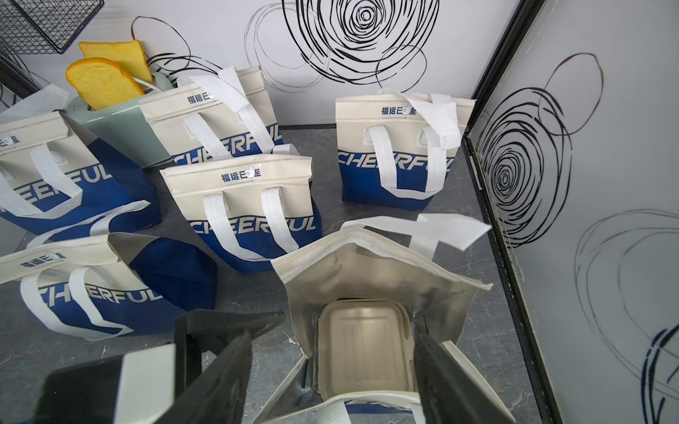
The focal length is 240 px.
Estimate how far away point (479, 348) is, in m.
0.42
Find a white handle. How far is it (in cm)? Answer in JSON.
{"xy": [60, 181], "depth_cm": 37.6}
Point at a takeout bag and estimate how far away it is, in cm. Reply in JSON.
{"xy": [213, 118], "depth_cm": 40.5}
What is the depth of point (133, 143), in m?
0.58
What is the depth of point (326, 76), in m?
0.62
